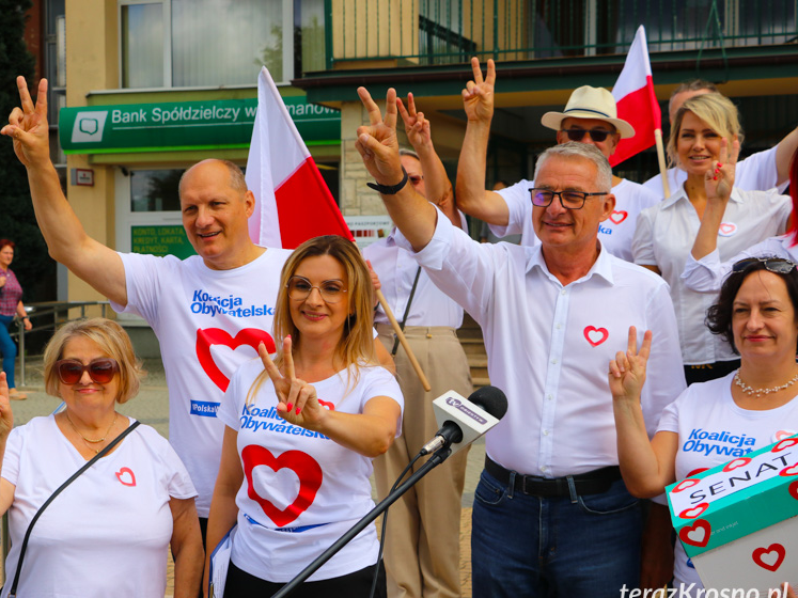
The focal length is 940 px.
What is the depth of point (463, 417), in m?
2.285
